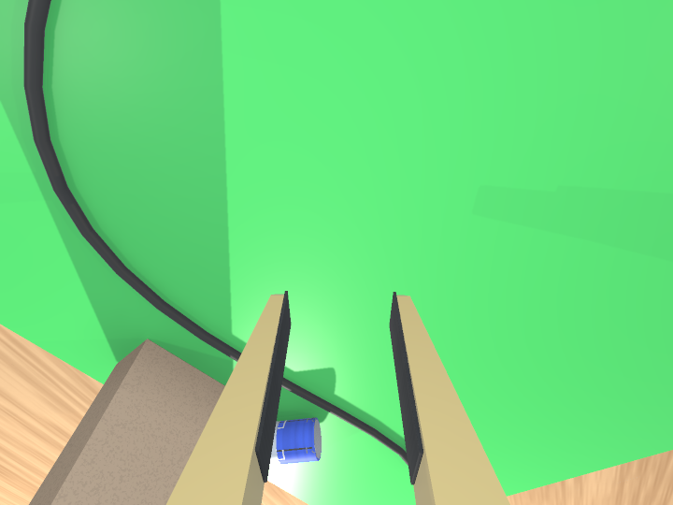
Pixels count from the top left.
Please report the distance between the lens and point (355, 150). (in inches) Leave out the unit.
5.9
quick check: the box near (134, 433) or the battery near (296, 441) closer to cam?
box
Check whether the distance from the camera to point (69, 345) is below 20 inches.
Yes.
What distance separates the box near (134, 433) from the battery near (296, 441)? (in inches) Leave out the unit.
3.9
Estimate the true distance between point (506, 51) and point (355, 150). (in inches) Leave out the unit.
2.5
does the camera sit more than 18 inches from point (15, 390)
No.
Based on this photo, what's the distance between point (28, 338) and point (15, 390)? (in inches) Leave out the unit.
2.5
How much distance separates the camera from point (14, 164)? (in inches) Leave out the unit.
6.1
